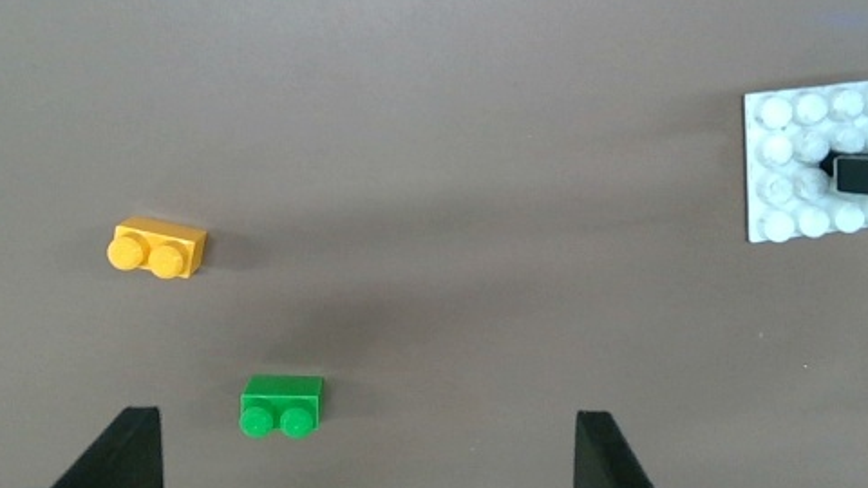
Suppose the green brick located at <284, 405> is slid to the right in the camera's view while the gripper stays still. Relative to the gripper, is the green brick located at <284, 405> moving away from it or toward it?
toward it
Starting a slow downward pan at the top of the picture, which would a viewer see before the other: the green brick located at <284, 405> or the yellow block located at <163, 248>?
the yellow block
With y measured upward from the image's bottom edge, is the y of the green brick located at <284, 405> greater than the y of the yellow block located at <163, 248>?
no
